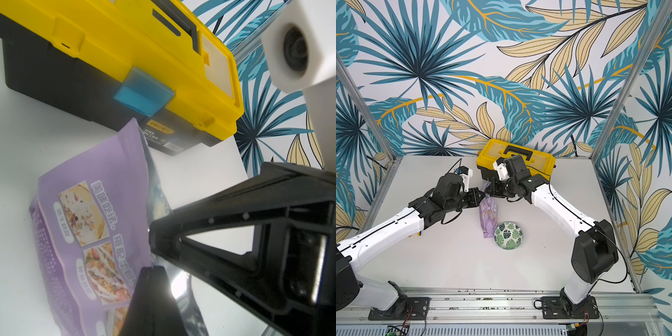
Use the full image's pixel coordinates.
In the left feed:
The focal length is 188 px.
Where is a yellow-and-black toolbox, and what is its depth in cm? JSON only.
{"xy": [115, 58], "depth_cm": 20.9}
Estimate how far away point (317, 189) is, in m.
0.08
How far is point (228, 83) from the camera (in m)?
0.32
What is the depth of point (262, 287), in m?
0.09
